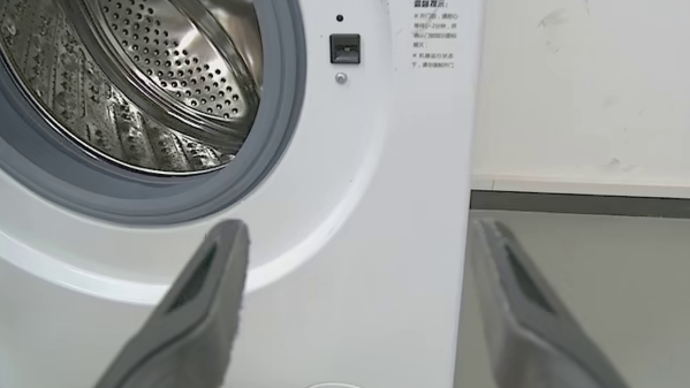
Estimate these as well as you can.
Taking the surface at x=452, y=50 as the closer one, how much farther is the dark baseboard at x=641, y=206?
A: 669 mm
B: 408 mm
A
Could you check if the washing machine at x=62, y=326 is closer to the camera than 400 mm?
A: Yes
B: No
B
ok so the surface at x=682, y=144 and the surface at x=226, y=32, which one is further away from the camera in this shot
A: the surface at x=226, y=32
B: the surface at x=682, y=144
B
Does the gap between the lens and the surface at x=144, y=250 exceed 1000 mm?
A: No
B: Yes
A
